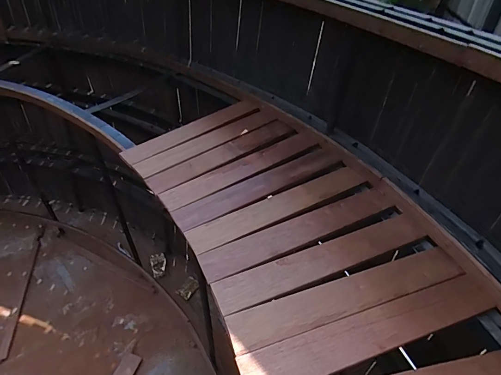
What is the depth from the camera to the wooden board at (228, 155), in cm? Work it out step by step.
Edge pixels: (151, 187), (286, 126)
Physical size parallel to the image plane ≈ 36.7 cm
Size in pixels = sqrt((286 - 151)^2 + (187 - 126)^2) = 148 px
Focal length ≈ 350 px
Depth = focal length * physical size / size in pixels = 350 * 36.7 / 148 = 86.8 cm
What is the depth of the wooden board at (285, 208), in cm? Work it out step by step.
Edge pixels: (190, 244), (356, 174)
Physical size parallel to the image plane ≈ 37.6 cm
Size in pixels = sqrt((356 - 190)^2 + (244 - 174)^2) = 180 px
Depth = focal length * physical size / size in pixels = 350 * 37.6 / 180 = 73.1 cm
